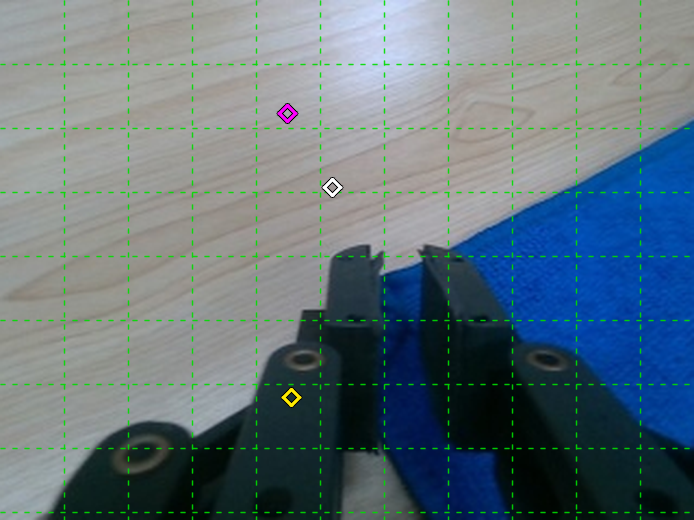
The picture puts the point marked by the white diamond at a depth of 13.2 cm.
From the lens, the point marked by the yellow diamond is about 6.1 cm away.
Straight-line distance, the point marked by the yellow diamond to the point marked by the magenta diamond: 10.4 cm.
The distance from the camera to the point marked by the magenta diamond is 14.4 cm.
